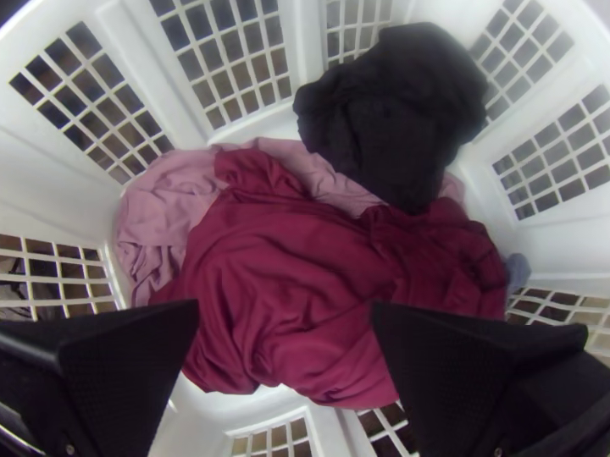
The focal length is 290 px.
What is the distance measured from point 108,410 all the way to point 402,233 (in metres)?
0.269

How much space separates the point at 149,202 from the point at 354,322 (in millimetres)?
245

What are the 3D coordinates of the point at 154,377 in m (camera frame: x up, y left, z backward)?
(-0.043, 0.043, -0.068)

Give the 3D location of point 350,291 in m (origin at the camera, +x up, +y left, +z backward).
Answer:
(-0.050, -0.037, -0.228)

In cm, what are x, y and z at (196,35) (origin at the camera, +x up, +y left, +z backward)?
(16.3, 8.7, -19.4)

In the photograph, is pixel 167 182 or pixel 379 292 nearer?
pixel 379 292

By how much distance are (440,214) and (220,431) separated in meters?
0.351

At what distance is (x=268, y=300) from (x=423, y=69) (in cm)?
27.6

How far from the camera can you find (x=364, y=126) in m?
0.290

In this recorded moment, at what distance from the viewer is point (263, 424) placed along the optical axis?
0.276m

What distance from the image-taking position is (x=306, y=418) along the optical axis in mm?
259

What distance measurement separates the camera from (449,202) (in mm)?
305

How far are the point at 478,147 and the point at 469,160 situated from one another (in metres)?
0.022

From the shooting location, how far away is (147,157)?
0.936 ft

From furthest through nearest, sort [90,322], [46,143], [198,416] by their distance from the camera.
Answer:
[198,416]
[46,143]
[90,322]

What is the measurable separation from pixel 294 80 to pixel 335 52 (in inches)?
2.22

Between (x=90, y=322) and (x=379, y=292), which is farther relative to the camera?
(x=379, y=292)

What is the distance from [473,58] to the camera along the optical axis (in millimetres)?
254

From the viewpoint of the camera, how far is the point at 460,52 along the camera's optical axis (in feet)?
0.826

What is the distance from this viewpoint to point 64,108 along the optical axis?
0.168 metres

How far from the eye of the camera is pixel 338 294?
0.743 feet

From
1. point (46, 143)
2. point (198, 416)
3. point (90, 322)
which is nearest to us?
point (90, 322)

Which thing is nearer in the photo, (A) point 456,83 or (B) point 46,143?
(B) point 46,143
